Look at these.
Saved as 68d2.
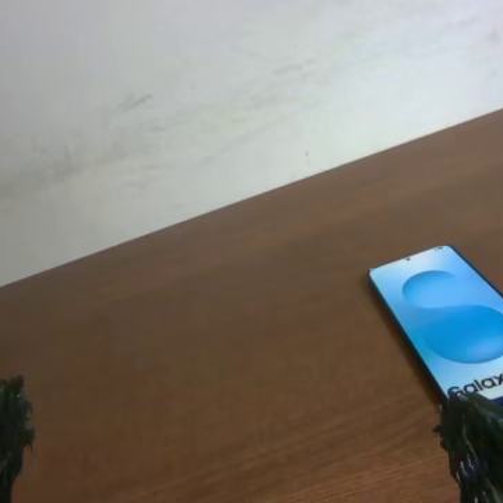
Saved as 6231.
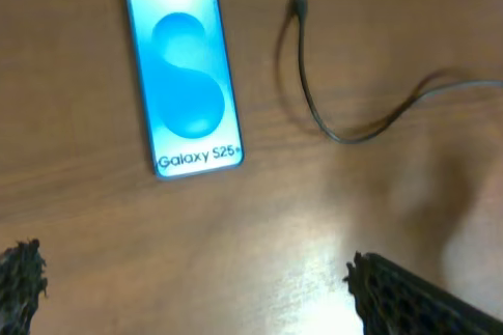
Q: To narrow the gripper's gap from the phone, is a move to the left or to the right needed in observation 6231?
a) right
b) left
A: b
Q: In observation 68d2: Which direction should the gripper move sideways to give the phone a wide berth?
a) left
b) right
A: a
